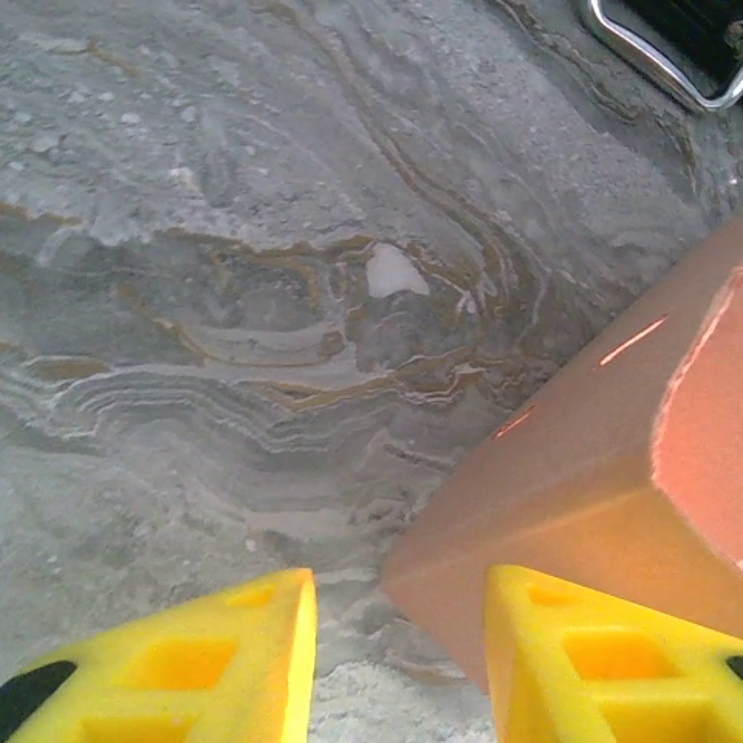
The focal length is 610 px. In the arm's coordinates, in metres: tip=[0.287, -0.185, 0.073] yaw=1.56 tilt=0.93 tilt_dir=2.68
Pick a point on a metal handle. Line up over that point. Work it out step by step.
Metal handle: pixel (626, 42)
Going straight down, the gripper lands at: (269, 600)
Gap right in the image ≈ 0.149 m
Gap up in the image ≈ 0.244 m
Image right, in the arm's axes = (cos(yaw), sin(yaw)) = (cos(1.56), sin(1.56)) = (0.011, 1.000)
Image up, in the arm's axes = (-sin(yaw), cos(yaw)) = (-1.000, 0.011)
Move = gap right × image right + gap up × image up = 0.149 × (0.011, 1.000) + 0.244 × (-1.000, 0.011) = (-0.242, 0.152) m
Goal = tip + move = (0.287, -0.185) + (-0.242, 0.152) = (0.045, -0.033) m
Distance to move = √((-0.242)² + 0.152²) = 0.286 m
Already lined up (within 0.02 m)? 0.286 ≥ 0.02, so no
